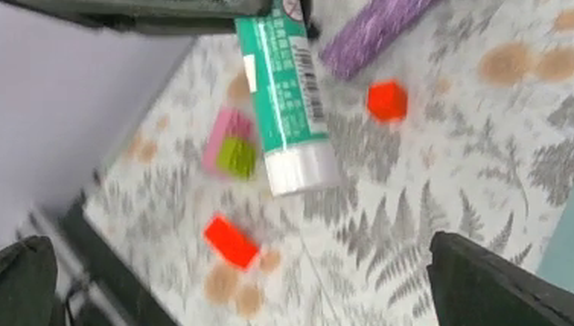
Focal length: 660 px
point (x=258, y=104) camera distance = 7.2 in
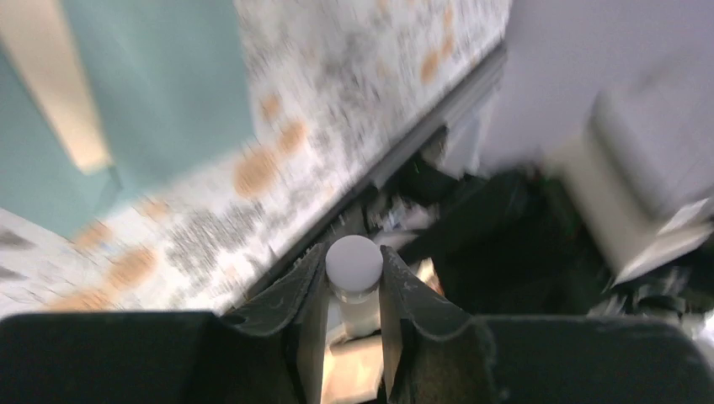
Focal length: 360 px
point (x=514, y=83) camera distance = 26.4 in
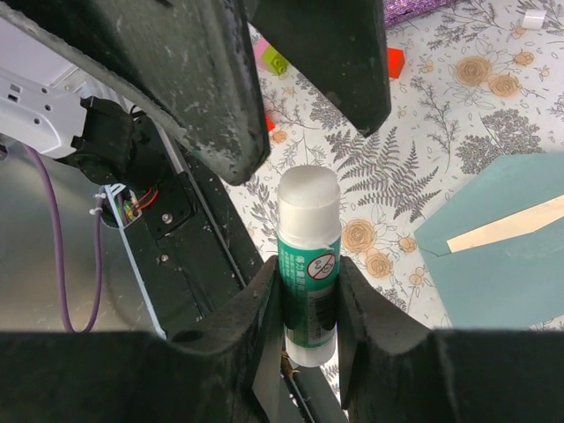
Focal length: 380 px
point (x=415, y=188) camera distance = 16.7 in
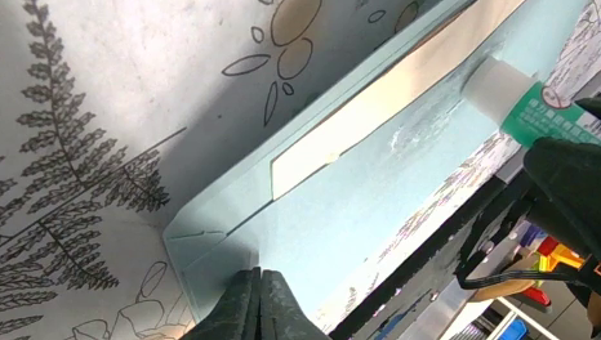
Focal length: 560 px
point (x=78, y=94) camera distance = 2.8 in
